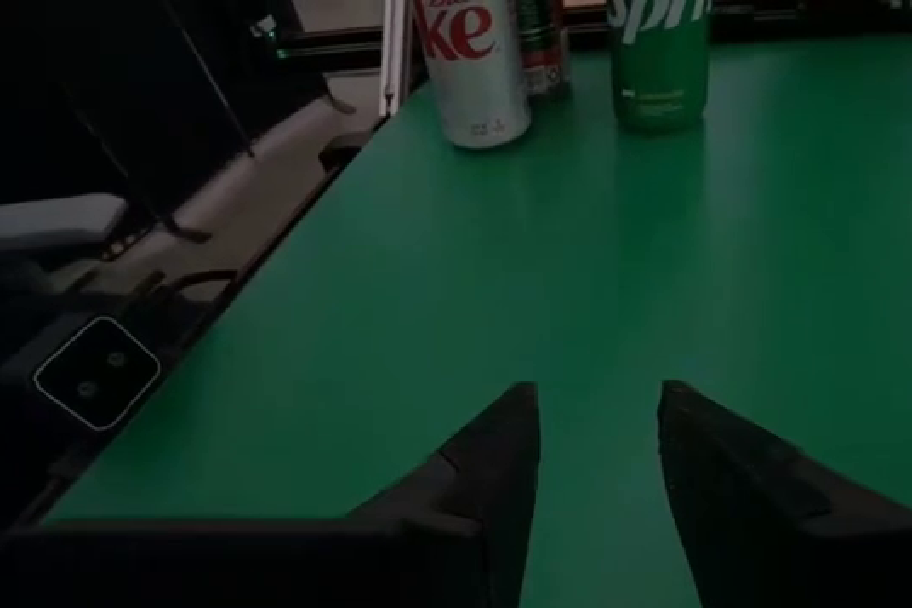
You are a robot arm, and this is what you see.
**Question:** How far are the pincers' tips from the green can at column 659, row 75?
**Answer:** 30.9 cm.

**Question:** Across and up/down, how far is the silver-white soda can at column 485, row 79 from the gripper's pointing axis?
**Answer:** 4.8 cm left, 7.0 cm up.

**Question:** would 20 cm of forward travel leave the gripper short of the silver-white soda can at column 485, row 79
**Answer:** Yep.

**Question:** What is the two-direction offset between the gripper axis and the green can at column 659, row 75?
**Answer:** 6.6 cm right, 7.2 cm up.

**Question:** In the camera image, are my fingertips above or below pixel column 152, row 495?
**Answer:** Above.

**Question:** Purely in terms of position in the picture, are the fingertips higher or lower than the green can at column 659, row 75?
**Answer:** Lower.

